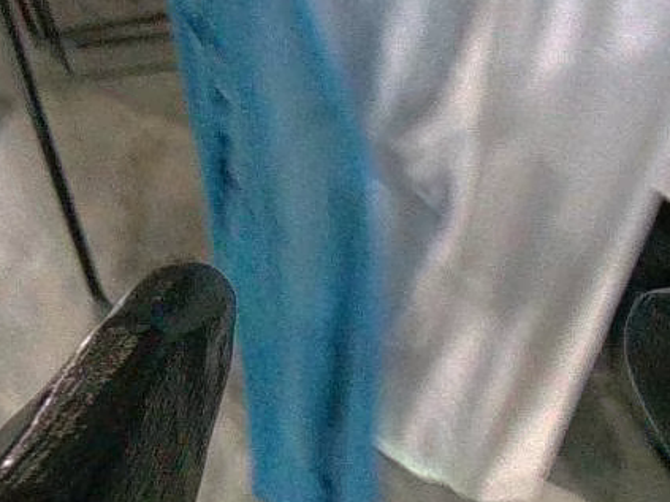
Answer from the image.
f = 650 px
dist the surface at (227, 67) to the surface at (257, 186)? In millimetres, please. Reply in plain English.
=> Between the surface at (227, 67) and the surface at (257, 186), the distance is 70 millimetres.
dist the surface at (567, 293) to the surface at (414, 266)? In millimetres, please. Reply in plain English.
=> Between the surface at (567, 293) and the surface at (414, 266), the distance is 123 millimetres.
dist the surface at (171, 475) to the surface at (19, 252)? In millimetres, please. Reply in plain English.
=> Between the surface at (171, 475) and the surface at (19, 252), the distance is 1080 millimetres.
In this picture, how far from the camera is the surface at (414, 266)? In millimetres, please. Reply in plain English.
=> The surface at (414, 266) lies at roughly 524 millimetres from the camera.
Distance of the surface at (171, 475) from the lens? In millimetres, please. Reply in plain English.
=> The camera's distance to the surface at (171, 475) comes out to 77 millimetres.
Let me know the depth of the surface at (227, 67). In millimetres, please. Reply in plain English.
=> The camera's distance to the surface at (227, 67) comes out to 353 millimetres.
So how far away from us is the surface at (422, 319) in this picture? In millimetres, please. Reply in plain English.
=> The surface at (422, 319) is at a depth of 570 millimetres.
